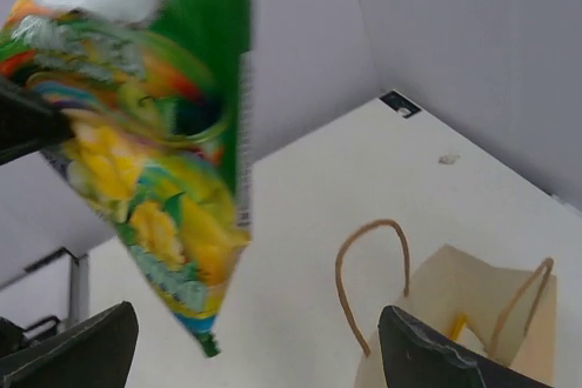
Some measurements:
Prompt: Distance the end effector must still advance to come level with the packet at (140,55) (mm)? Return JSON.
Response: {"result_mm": 51}

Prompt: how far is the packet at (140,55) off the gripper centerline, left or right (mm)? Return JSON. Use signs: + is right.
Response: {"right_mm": -35}

